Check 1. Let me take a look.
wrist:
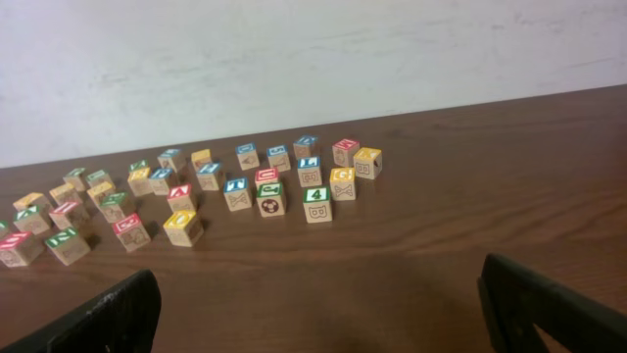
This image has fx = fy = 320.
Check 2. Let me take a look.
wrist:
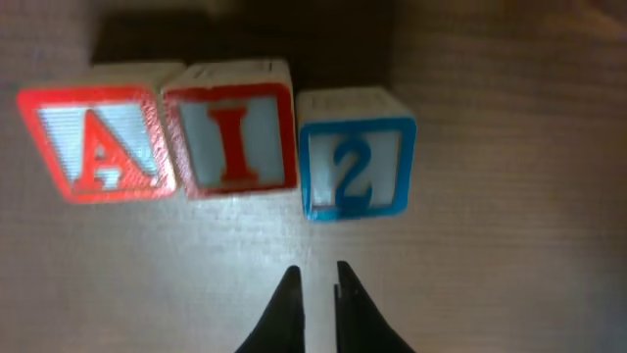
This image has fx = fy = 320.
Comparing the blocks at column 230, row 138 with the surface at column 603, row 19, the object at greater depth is the surface at column 603, row 19.
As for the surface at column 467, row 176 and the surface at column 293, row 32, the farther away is the surface at column 467, row 176.
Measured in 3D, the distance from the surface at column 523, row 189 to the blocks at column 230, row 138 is 120 mm.
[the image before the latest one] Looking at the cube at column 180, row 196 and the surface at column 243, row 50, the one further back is the surface at column 243, row 50.
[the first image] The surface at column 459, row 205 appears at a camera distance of 364 mm.
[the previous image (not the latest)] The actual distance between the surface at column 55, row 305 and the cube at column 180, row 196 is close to 170 mm.
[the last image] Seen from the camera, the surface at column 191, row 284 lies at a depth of 140 mm.
